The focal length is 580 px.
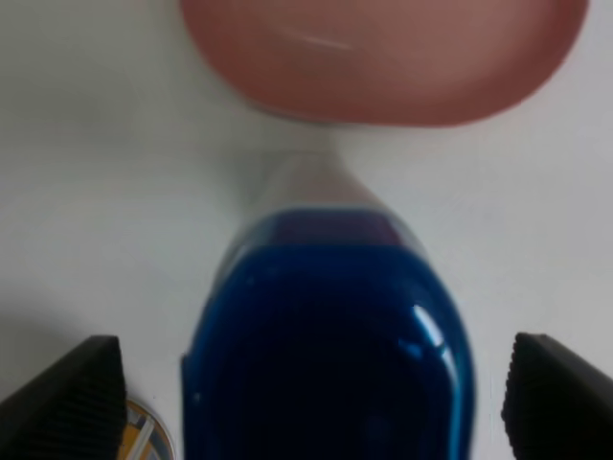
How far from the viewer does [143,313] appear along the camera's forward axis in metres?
0.228

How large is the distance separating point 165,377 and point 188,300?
0.110ft

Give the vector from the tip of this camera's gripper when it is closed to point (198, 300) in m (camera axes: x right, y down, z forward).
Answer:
(-0.046, -0.004, 0.107)

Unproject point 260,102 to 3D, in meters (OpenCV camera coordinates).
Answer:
(-0.016, -0.047, 0.206)

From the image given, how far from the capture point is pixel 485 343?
0.755ft

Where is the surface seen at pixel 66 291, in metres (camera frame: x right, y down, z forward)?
(-0.092, 0.023, 0.226)

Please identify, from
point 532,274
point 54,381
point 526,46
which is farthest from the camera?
point 532,274

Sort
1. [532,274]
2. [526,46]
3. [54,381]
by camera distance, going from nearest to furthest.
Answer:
[54,381] < [526,46] < [532,274]

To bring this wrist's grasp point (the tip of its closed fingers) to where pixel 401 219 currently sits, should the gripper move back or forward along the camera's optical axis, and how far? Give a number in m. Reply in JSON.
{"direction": "forward", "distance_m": 0.101}

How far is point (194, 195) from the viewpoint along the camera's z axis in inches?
8.62

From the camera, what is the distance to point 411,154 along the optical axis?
0.710 ft

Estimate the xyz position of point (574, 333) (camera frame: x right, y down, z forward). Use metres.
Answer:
(0.106, 0.040, 0.230)

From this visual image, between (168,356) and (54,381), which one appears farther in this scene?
(168,356)

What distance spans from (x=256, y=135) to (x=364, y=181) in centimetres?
4.4

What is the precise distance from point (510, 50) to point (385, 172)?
5.9cm

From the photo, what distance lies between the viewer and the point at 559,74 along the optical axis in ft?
0.692

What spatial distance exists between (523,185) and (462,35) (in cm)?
6.0

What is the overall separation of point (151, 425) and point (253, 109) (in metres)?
0.127

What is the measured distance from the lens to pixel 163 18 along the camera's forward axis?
8.13 inches

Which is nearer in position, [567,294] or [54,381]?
[54,381]

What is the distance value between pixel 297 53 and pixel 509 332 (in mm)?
135

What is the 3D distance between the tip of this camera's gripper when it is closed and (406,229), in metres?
0.109

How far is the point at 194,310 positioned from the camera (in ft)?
0.747

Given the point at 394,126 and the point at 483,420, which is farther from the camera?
the point at 483,420

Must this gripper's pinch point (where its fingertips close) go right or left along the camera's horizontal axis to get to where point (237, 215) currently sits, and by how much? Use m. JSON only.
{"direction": "left", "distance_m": 0.031}

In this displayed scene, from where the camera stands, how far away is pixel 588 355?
0.232m

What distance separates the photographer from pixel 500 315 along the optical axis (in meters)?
0.229
